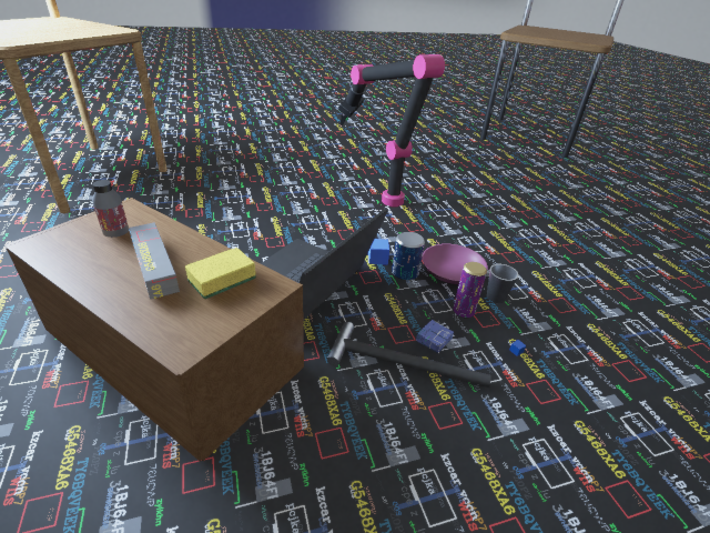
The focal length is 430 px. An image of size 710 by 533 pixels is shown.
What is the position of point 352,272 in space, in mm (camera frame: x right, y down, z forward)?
(-7, 16, 1131)

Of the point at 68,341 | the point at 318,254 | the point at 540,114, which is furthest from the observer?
the point at 540,114

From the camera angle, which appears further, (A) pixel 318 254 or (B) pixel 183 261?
(A) pixel 318 254

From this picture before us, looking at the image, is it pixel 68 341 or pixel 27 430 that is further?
pixel 68 341

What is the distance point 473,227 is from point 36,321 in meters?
1.200

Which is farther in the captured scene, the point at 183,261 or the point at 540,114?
the point at 540,114

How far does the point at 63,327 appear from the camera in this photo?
833 millimetres

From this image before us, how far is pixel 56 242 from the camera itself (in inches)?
32.67

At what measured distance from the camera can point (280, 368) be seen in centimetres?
81.3

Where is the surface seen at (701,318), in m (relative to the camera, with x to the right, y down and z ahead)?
(0.876, 0.130, 1.099)

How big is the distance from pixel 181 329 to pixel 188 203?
863 mm

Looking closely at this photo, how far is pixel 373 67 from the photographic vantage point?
1.376 m

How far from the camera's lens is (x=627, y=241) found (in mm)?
1392

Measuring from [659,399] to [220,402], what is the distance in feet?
2.801

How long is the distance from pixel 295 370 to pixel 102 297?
36.9 centimetres

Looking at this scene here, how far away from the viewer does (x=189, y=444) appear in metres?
0.708

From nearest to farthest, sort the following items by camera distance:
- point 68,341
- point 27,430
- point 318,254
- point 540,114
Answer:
point 27,430 < point 68,341 < point 318,254 < point 540,114

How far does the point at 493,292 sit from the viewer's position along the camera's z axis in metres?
1.085

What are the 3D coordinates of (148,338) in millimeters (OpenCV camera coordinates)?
(-307, 106, 645)

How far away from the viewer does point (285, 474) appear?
0.708 meters

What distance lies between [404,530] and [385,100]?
2.380 m

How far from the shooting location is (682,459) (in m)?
0.773

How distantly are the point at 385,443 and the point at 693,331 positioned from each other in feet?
2.746
